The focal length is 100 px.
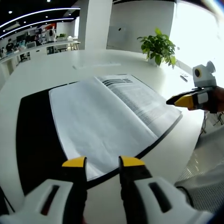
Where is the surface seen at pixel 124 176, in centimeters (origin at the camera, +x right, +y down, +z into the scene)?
(1.2, 5.5, 7.2)

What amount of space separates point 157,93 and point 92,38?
109.76 inches

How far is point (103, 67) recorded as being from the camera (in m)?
0.487

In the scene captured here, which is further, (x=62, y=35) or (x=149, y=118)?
(x=62, y=35)

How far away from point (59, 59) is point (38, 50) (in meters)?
1.693

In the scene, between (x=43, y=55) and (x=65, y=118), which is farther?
(x=43, y=55)

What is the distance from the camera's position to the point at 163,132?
8.54 inches

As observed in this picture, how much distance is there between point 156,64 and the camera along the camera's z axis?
30.02 inches

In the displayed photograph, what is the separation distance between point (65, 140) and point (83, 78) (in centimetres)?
27.1

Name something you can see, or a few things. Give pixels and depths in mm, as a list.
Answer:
- potted plant (159, 47): 630 mm

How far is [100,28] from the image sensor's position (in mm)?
2055

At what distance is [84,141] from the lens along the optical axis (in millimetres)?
178

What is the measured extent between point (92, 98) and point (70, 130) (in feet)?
0.382

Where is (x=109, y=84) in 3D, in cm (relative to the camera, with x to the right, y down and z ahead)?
(-0.8, -9.6, 33.0)

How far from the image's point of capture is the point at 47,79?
33.4cm

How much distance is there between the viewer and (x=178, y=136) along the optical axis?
0.225 metres

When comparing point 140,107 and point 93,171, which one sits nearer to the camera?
point 93,171

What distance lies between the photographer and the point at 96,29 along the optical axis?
201.2 centimetres
